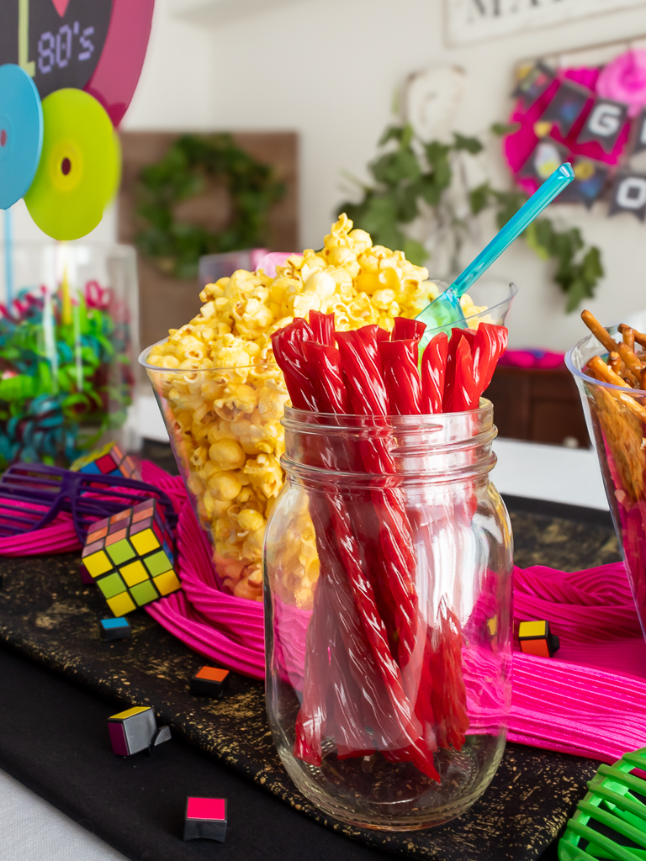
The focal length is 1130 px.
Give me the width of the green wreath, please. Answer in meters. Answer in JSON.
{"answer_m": 0.317}
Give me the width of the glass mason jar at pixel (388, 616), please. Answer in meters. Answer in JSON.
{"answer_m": 0.094}
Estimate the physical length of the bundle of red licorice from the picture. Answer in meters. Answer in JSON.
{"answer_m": 0.165}
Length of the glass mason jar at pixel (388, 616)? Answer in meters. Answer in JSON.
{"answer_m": 0.162}
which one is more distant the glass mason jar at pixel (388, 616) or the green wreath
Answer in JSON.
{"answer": "green wreath"}
